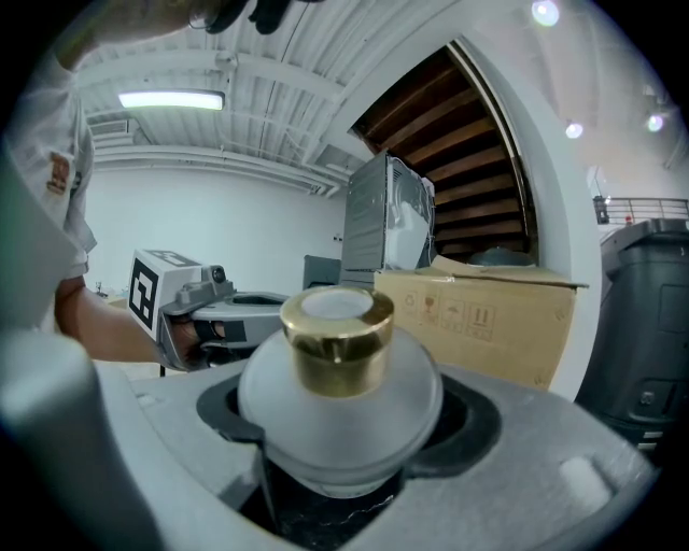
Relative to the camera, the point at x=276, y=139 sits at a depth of 181.7 centimeters.
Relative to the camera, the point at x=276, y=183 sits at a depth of 240.9 centimeters.
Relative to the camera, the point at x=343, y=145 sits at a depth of 172.3 centimeters.
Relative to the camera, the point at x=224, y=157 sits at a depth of 165.5 centimeters.
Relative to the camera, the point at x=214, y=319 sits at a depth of 11.1 centimeters.
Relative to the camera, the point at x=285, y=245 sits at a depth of 251.9 centimeters.
